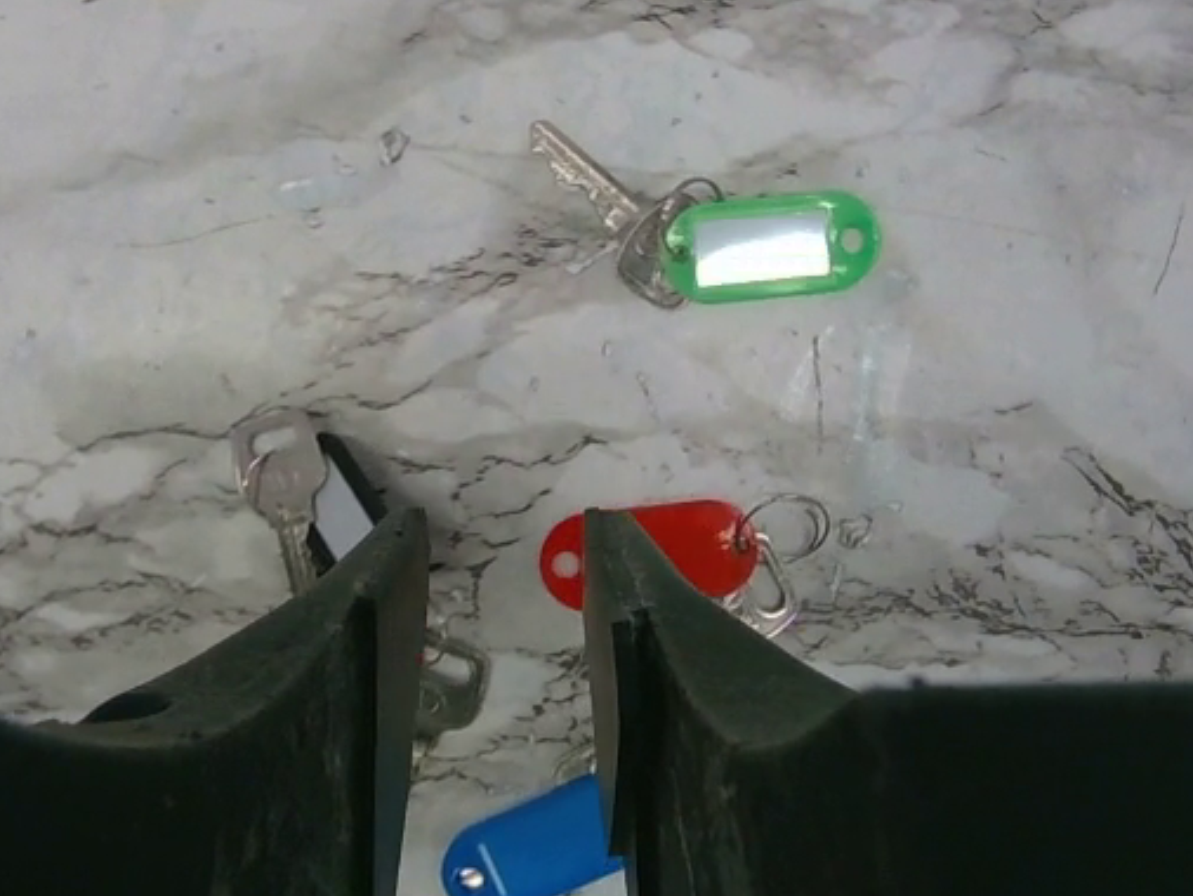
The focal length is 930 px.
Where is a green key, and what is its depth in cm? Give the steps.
Pixel: (743, 248)
Edge pixels: (662, 255), (881, 238)
Apparent size = sqrt((881 - 662)**2 + (255 - 238)**2) = 220 px
Physical size ~ 4.9 cm
Distance = focal length * physical size / apparent size = 930 * 4.9 / 220 = 20.7 cm
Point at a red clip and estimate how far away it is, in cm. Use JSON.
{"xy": [708, 538], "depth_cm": 20.8}
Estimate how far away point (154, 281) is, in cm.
21.6
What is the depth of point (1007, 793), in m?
0.032
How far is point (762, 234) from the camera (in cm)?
20.9
